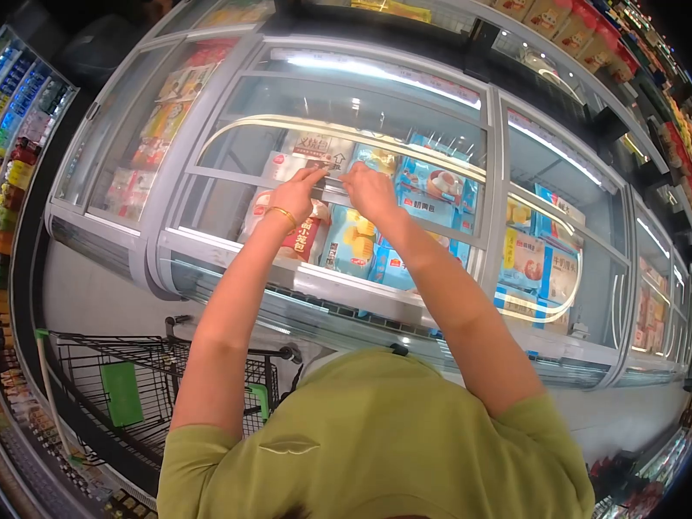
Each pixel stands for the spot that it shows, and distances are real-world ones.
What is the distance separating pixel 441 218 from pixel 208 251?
68.8 centimetres

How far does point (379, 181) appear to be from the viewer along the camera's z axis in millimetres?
412

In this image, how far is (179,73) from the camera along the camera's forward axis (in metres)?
1.00

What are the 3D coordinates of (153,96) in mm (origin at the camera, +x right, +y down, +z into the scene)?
(-1077, -943, 989)

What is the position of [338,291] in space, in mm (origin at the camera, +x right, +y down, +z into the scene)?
(-13, 59, 490)

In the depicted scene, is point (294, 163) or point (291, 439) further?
point (294, 163)

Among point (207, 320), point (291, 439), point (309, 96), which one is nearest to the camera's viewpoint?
point (291, 439)

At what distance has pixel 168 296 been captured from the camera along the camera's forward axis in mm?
607

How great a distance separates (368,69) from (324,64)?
5.11 inches

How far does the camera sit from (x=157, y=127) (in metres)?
1.00

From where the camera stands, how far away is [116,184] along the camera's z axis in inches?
35.14

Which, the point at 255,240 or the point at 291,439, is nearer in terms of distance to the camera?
the point at 291,439

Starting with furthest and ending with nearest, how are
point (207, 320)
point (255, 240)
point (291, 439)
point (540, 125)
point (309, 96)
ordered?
point (309, 96) > point (540, 125) > point (255, 240) > point (207, 320) > point (291, 439)

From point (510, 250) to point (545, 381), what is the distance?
483mm

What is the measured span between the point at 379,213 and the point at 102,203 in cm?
136.3

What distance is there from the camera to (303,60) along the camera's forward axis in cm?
61.2

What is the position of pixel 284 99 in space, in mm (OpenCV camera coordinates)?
(-218, -589, 825)

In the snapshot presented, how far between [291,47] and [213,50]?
3.530 feet

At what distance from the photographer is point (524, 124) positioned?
0.61 meters

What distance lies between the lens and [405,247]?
1.159ft

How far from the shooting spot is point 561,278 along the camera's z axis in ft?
2.69

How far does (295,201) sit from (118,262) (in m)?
0.58

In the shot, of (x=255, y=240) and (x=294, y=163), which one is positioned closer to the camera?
(x=255, y=240)
